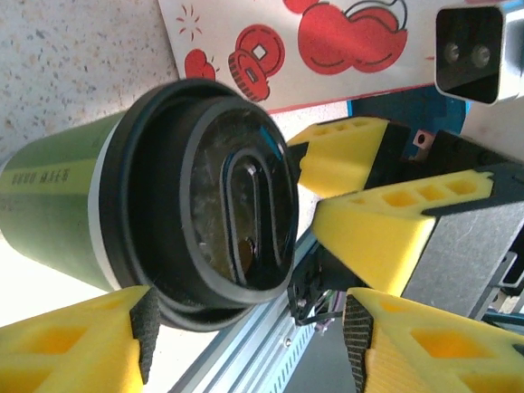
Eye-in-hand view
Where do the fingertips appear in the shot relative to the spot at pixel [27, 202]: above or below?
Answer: In the shot, the fingertips are below the spot at pixel [27, 202].
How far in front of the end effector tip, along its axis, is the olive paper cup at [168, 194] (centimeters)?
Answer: Close to 1.6 cm.
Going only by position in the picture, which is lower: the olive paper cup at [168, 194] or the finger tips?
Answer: The finger tips are lower in the picture.
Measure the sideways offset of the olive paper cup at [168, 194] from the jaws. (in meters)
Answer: Just about 0.022 m to the left.
